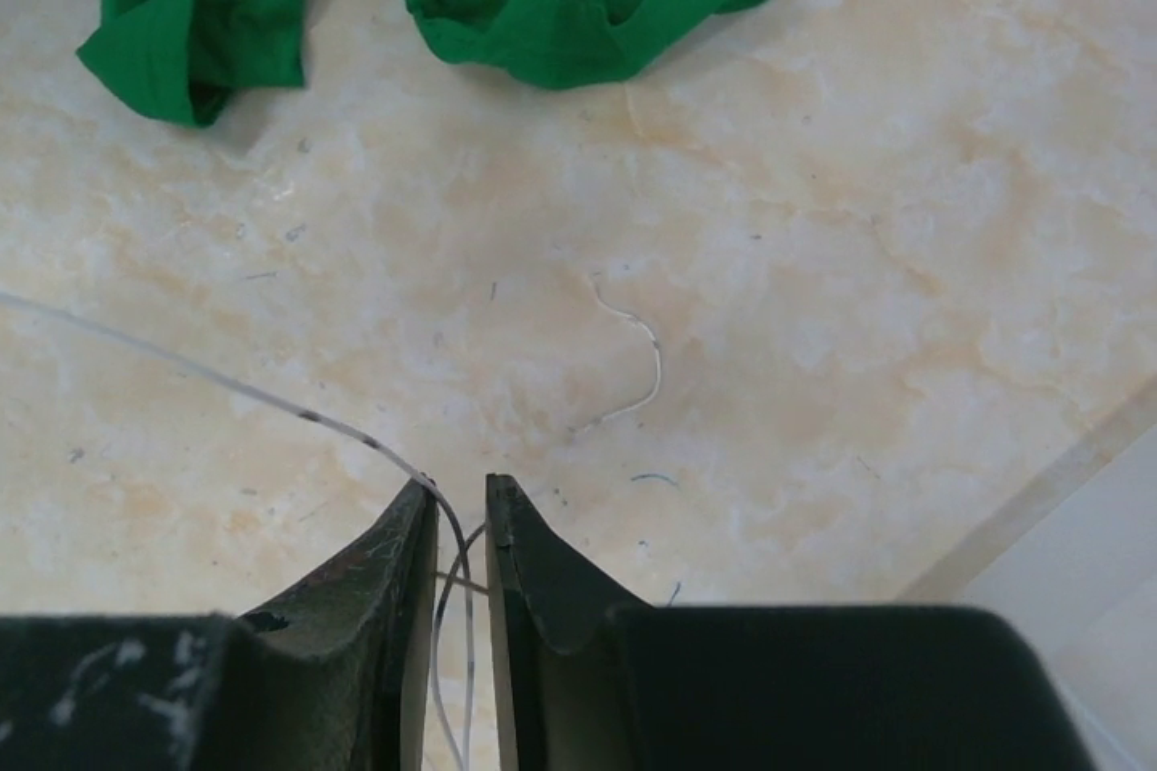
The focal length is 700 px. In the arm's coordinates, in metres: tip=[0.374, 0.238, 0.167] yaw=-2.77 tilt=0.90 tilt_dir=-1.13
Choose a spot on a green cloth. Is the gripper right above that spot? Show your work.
Green cloth: at (172, 52)
Going straight down, the gripper lands at: (498, 448)
Offset right in the picture: about -0.126 m
Offset up in the picture: about 0.155 m
Picture right, in the arm's axes = (cos(yaw), sin(yaw)) = (cos(-2.77), sin(-2.77)) = (-0.932, -0.363)
Picture up, in the arm's axes = (-sin(yaw), cos(yaw)) = (0.363, -0.932)
Move = offset right * picture right + offset up * picture up = -0.126 * (-0.932, -0.363) + 0.155 * (0.363, -0.932) = (0.174, -0.099) m
Goal = tip + move = (0.374, 0.238) + (0.174, -0.099) = (0.548, 0.139) m
Distance to move = sqrt(0.174^2 + (-0.099)^2) = 0.200 m
Lined up (within 0.02 m)? 0.200 >= 0.02, so no
